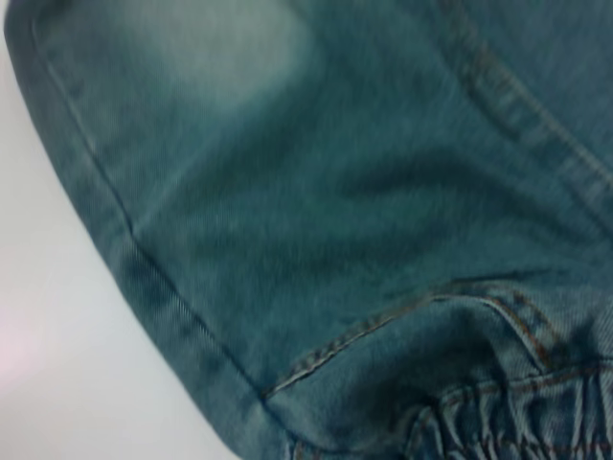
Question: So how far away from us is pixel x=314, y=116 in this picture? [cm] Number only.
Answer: 28.3

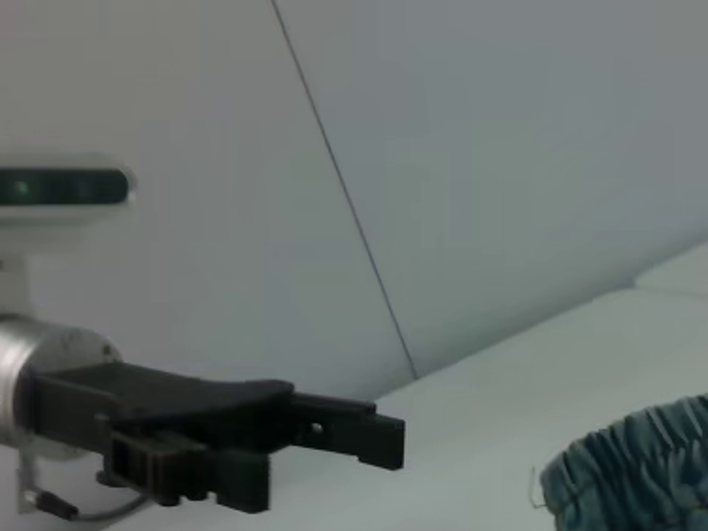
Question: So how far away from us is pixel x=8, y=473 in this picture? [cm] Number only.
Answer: 84.9

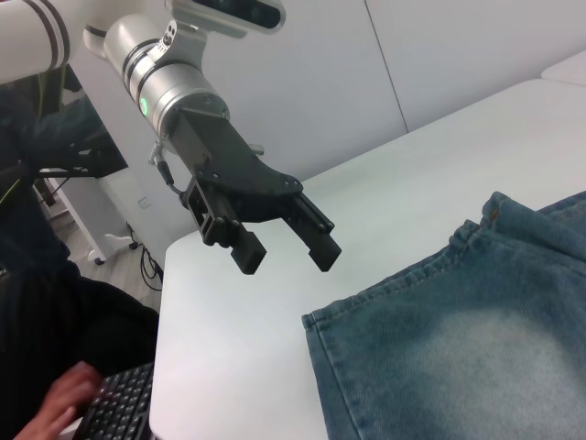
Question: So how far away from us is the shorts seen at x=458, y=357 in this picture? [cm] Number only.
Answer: 38.0

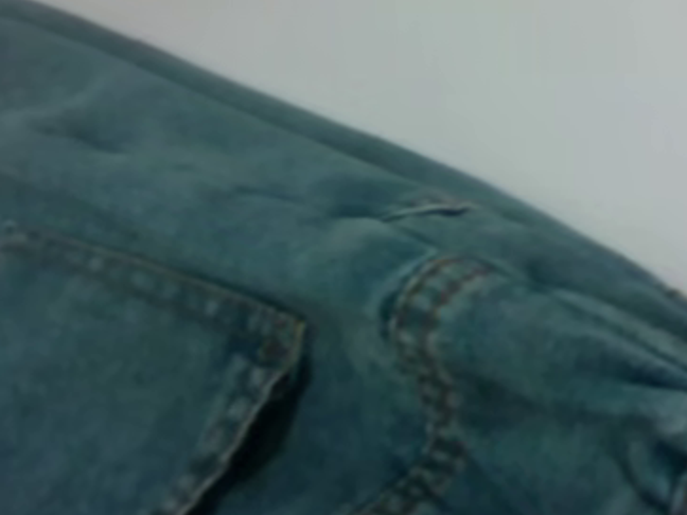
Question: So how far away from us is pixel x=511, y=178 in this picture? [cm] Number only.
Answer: 29.4

